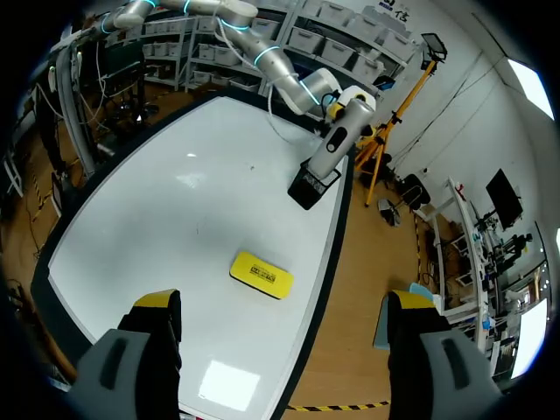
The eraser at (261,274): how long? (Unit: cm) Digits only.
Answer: 11.2
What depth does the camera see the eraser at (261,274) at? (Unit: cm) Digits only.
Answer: 30.7
